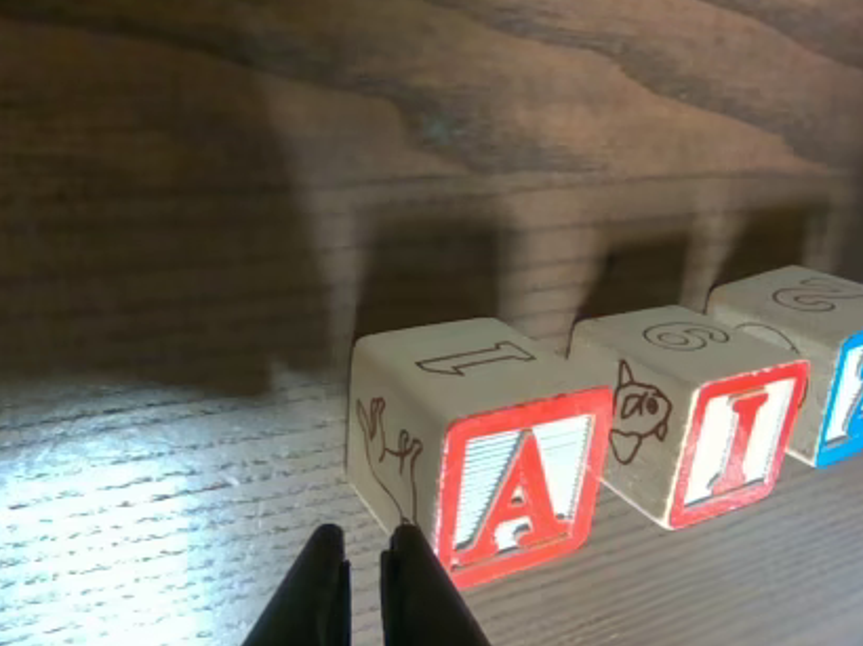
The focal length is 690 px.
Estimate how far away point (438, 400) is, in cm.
9.5
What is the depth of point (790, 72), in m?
0.14
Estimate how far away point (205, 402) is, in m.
0.11
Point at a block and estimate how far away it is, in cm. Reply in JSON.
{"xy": [478, 415], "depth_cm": 9.3}
